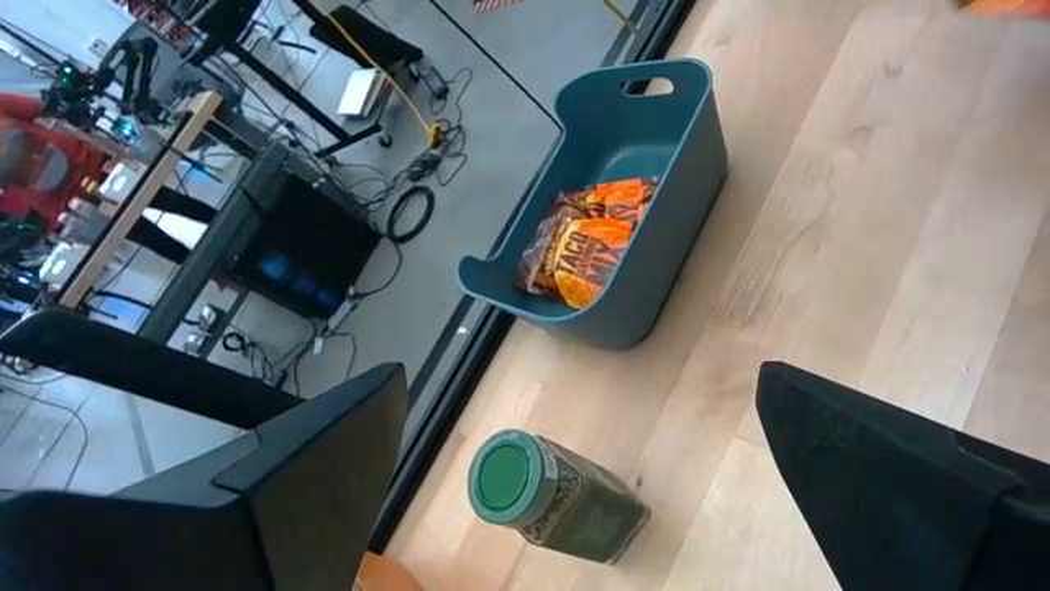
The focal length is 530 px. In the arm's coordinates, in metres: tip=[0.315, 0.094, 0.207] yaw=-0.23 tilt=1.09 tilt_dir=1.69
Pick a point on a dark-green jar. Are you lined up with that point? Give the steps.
Dark-green jar: pixel (550, 491)
Going straight down, the gripper lands at: (798, 566)
Offset right in the picture ~ -0.083 m
Offset up in the picture ~ 0.027 m
Picture right, in the arm's axes = (cos(yaw), sin(yaw)) = (cos(-0.23), sin(-0.23)) = (0.974, -0.228)
Picture up, in the arm's axes = (-sin(yaw), cos(yaw)) = (0.228, 0.974)
Move = offset right * picture right + offset up * picture up = -0.083 * (0.974, -0.228) + 0.027 * (0.228, 0.974) = (-0.075, 0.045) m
Target = tip + move = (0.315, 0.094) + (-0.075, 0.045) = (0.240, 0.139) m
Length of the move = sqrt((-0.075)**2 + 0.045**2) = 0.087 m
Lined up (within 0.02 m)? 0.087 >= 0.02, so no
